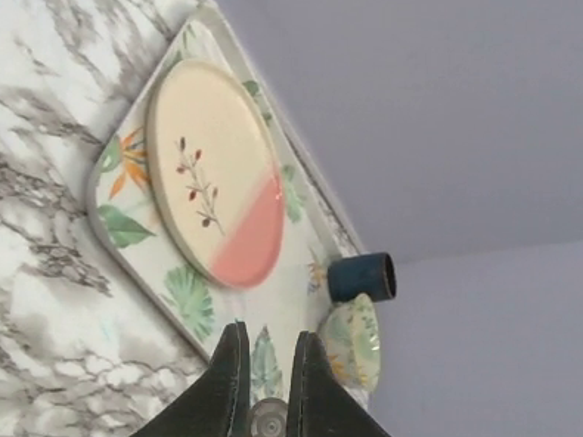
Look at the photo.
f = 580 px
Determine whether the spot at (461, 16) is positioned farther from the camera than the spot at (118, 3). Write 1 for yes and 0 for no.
1
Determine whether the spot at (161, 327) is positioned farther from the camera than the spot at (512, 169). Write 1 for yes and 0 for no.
0
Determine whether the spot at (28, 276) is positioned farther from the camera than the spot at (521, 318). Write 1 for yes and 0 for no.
0
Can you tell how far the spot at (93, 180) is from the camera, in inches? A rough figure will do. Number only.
15
